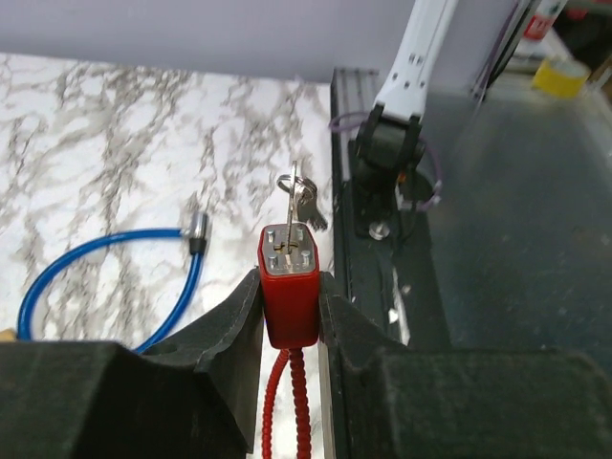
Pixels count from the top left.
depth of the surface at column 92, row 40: 70.6 centimetres
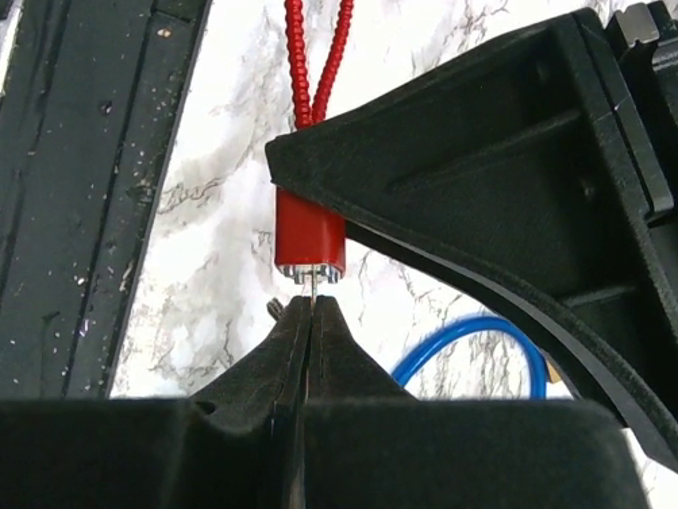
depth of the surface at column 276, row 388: 8.3 centimetres
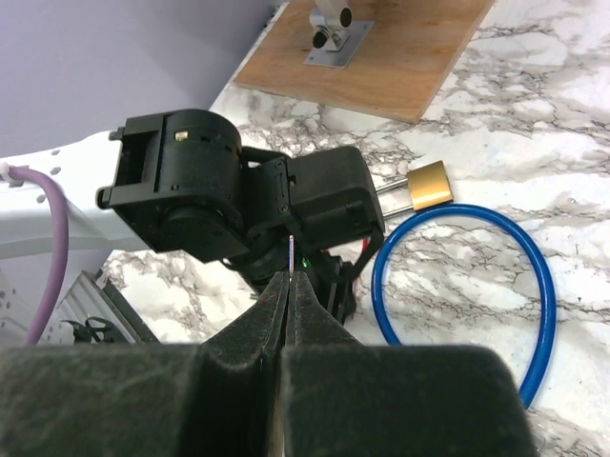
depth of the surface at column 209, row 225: 21.0 centimetres
